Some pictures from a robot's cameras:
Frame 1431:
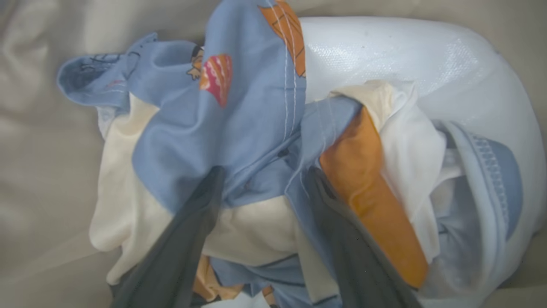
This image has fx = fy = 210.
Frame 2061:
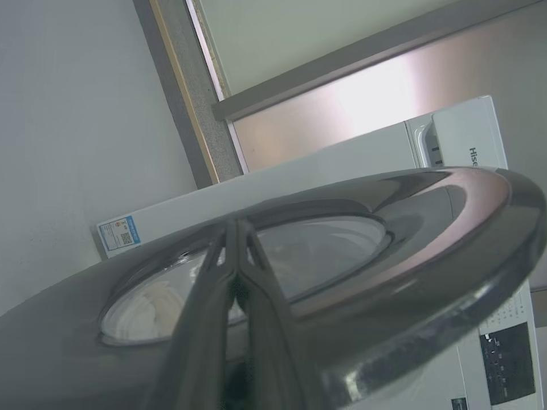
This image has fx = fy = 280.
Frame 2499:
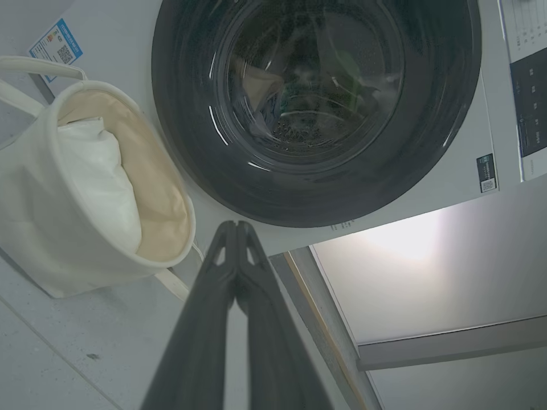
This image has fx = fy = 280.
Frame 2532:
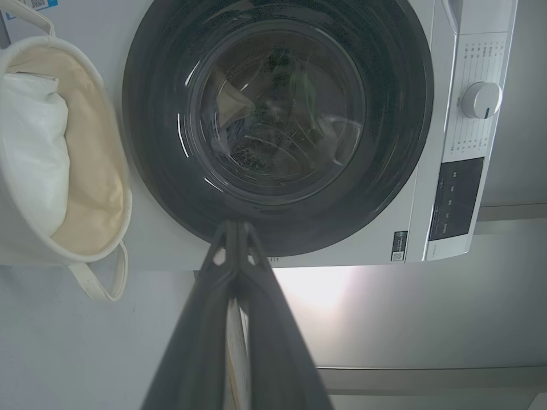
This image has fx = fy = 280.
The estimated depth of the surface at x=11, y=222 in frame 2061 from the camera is 19.8 inches.
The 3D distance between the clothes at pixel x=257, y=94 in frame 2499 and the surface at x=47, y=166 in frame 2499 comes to 16.2 inches.
